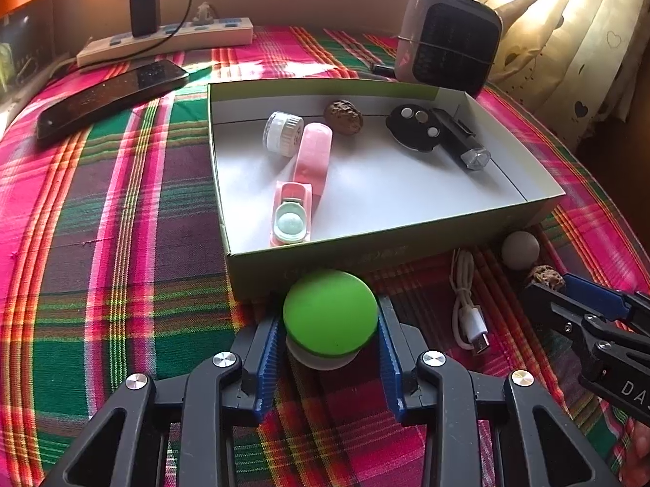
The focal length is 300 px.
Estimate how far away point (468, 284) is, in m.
0.145
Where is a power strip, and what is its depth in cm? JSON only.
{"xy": [227, 32], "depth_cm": 31.7}
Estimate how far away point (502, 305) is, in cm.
15.0
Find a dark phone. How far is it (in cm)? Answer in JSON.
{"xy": [148, 82], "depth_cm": 22.2}
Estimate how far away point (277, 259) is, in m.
0.108
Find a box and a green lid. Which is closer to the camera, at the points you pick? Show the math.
Box: at (392, 205), depth ~ 18.2 cm
Green lid: at (329, 308), depth ~ 10.2 cm
Compare the depths: 10.2 < 18.2
Answer: green lid
